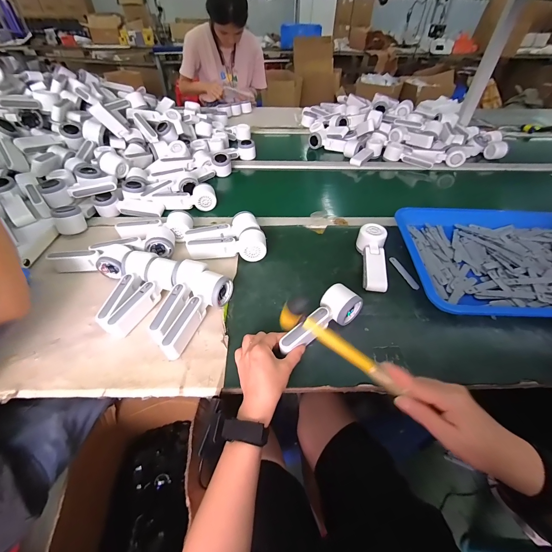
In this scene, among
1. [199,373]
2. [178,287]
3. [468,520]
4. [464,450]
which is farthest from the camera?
[468,520]

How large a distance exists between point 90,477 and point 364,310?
802 mm

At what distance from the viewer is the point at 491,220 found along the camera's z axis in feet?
2.259

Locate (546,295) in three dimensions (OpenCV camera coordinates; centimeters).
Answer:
(50.9, 3.7, 51.9)

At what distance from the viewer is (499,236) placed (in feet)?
2.123

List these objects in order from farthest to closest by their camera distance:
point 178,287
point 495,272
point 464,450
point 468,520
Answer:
1. point 468,520
2. point 495,272
3. point 178,287
4. point 464,450

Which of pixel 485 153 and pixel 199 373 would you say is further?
pixel 485 153

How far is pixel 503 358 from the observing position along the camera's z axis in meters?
0.450

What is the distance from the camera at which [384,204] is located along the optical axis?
1149mm

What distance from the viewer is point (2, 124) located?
731 millimetres

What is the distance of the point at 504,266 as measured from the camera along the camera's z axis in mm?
581

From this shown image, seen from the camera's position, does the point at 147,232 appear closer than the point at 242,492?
No

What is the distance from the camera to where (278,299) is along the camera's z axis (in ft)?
1.750

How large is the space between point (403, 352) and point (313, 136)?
891 mm

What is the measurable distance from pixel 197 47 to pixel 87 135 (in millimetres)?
1040

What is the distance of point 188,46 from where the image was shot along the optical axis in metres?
1.474

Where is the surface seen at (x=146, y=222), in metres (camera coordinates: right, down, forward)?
(-0.295, -0.121, 0.627)

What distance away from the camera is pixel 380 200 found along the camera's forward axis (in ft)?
3.763

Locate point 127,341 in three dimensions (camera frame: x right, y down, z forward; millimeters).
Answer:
(-252, 111, 467)

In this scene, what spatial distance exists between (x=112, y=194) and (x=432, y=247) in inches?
31.19

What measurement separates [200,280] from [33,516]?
1.606 ft

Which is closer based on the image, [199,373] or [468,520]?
[199,373]

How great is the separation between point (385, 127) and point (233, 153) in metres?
0.616
